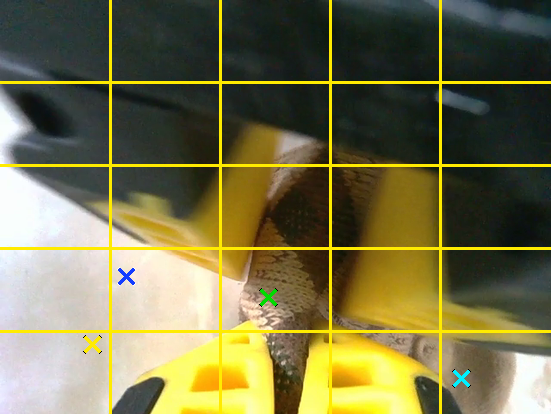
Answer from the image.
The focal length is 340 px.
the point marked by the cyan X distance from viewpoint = 125 millimetres
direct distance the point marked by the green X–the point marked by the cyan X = 95 millimetres
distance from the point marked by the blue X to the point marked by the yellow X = 20 millimetres
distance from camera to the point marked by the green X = 77 millimetres
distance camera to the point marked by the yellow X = 95 millimetres
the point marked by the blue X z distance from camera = 102 millimetres
